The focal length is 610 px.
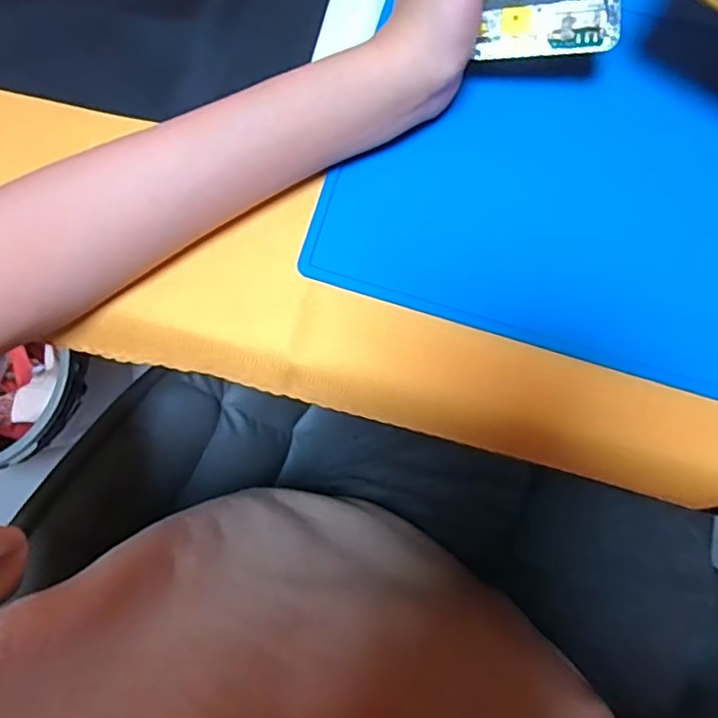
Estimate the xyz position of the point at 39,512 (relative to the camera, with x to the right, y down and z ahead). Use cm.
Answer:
(-21.9, 10.1, 43.2)

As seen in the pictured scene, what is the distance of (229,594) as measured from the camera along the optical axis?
1.172ft

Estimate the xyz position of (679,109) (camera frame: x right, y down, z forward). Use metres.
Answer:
(0.164, -0.130, 0.305)

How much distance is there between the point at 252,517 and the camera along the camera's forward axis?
0.40m

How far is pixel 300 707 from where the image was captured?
33.9cm

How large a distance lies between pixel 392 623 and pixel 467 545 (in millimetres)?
125

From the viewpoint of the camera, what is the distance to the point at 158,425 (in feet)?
1.55

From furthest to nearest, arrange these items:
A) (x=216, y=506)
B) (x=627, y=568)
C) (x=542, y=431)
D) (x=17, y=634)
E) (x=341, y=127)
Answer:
(x=627, y=568) → (x=216, y=506) → (x=542, y=431) → (x=341, y=127) → (x=17, y=634)

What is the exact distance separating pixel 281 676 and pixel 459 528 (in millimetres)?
207

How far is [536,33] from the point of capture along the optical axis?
266 mm

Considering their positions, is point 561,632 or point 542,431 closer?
point 542,431

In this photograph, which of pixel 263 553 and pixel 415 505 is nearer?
pixel 263 553

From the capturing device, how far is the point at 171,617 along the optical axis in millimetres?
322

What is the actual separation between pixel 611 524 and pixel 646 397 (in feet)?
0.75

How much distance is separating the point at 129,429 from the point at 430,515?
0.24 meters

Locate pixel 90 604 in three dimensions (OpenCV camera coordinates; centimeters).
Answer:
(-10.1, 9.0, 24.3)

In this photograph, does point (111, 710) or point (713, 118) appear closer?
point (111, 710)

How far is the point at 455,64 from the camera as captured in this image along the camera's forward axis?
0.26 m

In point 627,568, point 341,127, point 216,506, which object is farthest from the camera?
point 627,568

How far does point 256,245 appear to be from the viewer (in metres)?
0.29

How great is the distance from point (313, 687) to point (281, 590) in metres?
0.05

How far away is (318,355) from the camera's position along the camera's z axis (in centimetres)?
30.1

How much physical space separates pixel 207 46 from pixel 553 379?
246 millimetres
